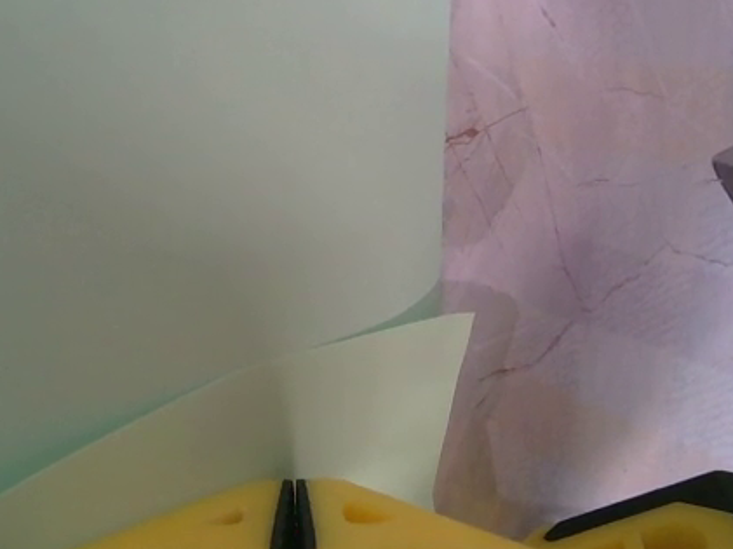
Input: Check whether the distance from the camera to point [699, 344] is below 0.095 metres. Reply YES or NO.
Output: NO
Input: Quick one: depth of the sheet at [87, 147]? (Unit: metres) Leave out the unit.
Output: 0.061
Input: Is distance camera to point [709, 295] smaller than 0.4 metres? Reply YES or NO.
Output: YES
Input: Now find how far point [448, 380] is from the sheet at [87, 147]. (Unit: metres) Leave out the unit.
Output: 0.073
